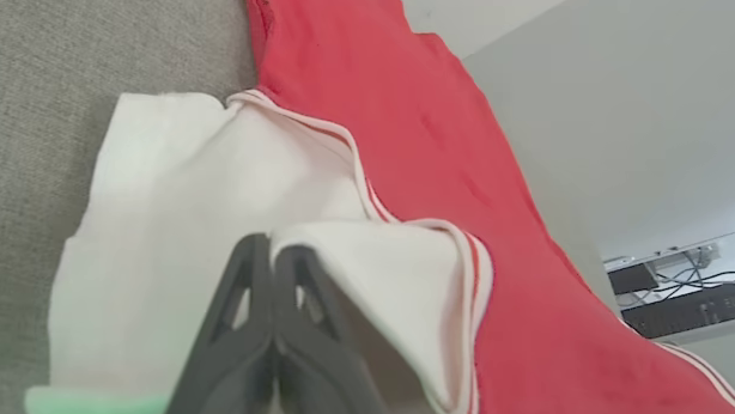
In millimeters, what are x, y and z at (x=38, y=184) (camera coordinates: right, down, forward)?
(-94, -6, 158)

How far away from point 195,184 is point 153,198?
0.048 feet

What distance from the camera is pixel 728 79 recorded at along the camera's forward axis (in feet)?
3.185

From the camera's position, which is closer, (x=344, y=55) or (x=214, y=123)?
(x=214, y=123)

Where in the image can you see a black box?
(715, 318)

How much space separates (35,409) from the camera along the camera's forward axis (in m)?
0.142

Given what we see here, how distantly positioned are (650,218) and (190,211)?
1363 mm

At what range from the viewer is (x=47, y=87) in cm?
16.9

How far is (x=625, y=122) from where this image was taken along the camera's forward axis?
1.035 meters

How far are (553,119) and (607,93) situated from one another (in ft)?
0.284

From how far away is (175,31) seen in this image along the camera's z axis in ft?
0.735

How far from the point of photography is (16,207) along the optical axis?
0.151 meters

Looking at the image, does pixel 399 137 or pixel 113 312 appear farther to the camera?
pixel 399 137

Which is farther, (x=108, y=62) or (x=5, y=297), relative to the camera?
(x=108, y=62)

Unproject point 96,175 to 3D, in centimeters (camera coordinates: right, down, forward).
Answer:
(-8.2, -0.9, 17.0)

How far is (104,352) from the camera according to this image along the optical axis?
0.501 feet

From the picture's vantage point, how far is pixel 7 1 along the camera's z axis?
166mm

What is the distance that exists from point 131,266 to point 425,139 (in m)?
0.246
